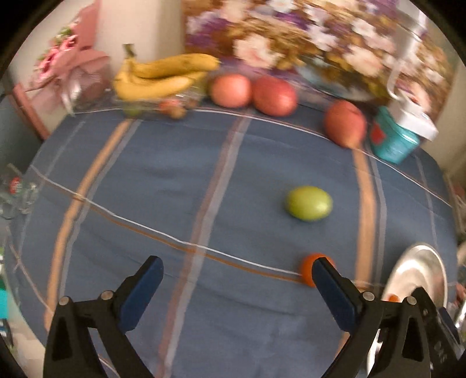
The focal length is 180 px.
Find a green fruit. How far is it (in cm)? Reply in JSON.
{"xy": [309, 203], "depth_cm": 18.0}
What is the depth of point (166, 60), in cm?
21.7
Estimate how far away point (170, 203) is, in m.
0.211
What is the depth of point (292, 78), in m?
0.265
